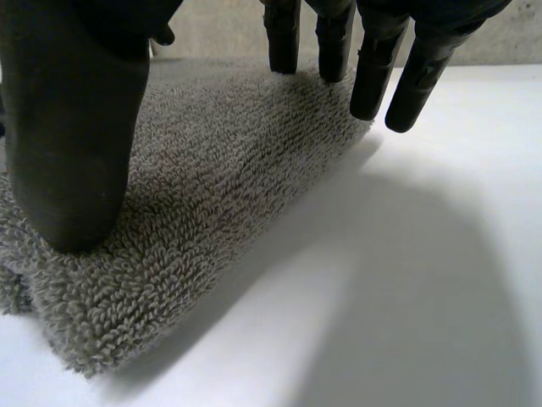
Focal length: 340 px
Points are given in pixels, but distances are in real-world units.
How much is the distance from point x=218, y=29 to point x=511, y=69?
566 millimeters
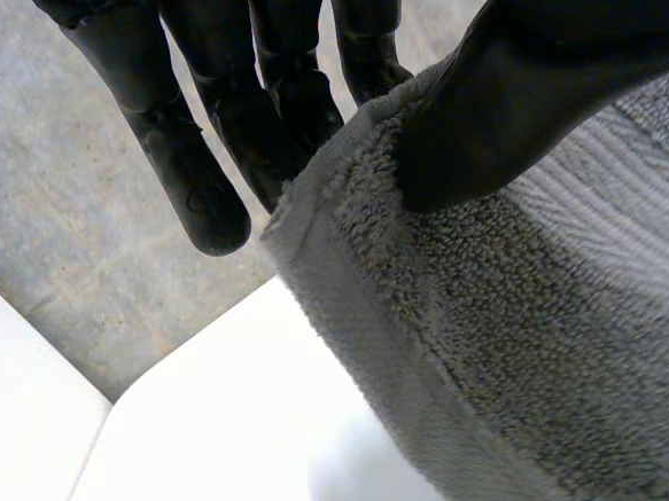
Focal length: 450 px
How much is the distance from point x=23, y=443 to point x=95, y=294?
185 millimeters
